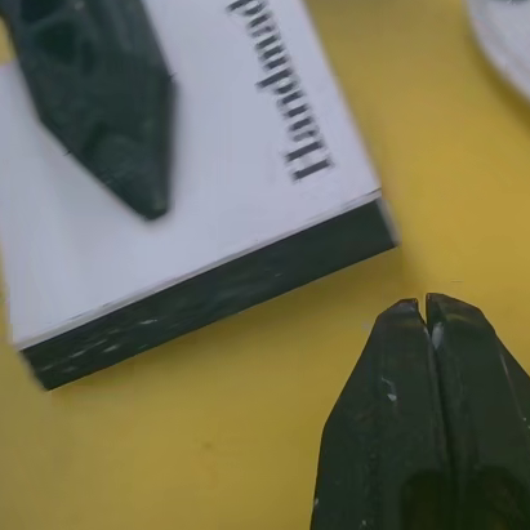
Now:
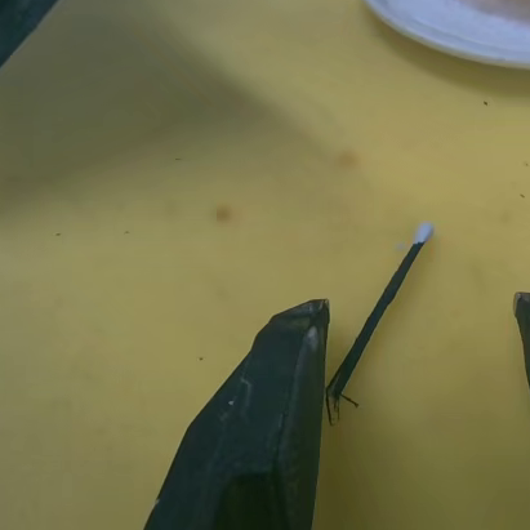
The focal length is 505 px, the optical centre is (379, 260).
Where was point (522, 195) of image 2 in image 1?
out of view
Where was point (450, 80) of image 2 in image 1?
[522, 122]
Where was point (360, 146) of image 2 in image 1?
[393, 179]
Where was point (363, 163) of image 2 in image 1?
[388, 201]
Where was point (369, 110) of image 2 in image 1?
[420, 136]
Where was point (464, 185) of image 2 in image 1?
[481, 261]
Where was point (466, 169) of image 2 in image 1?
[490, 243]
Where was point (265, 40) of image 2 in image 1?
[346, 12]
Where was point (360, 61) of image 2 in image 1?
[435, 68]
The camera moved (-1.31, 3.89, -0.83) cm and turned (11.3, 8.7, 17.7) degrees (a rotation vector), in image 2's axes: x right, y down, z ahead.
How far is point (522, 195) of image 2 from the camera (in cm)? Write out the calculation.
Match in image 1: out of view, so can't triangulate
Estimated depth: about 12.8 cm
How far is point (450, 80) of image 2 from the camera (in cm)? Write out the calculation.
Match in image 1: (522, 122)
Lens distortion: small
With the camera's turn undone = (522, 122) rotated by (-11.3, -8.7, -17.7) degrees = (409, 203)
Parallax in y = 203 - 80 = 123 px
Pixels from centre = 203 - 260 = -57 px
Depth = (focal length * move down - pixels from centre * move ahead) / parallax = (505 * 3.89 - (-57) * (-0.83)) / 123 = (1964.45 - 47.31) / 123 = 1917.14 / 123 = 15.6 cm
